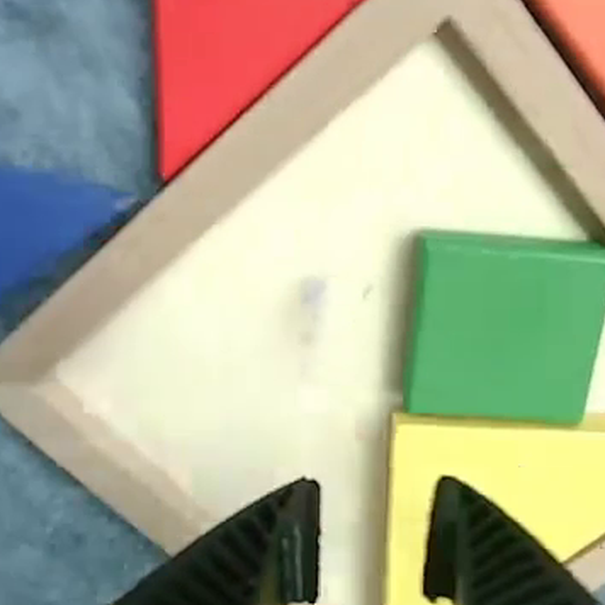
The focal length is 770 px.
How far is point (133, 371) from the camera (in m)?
0.153
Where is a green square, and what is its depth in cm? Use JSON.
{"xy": [508, 327], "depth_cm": 14.1}
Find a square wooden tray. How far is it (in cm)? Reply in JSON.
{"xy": [119, 444], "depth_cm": 15.8}
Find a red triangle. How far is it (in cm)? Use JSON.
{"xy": [255, 28], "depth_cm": 12.1}
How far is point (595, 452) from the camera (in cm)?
15.3
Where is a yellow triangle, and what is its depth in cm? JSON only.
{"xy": [525, 495], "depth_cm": 15.7}
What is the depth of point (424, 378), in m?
0.145
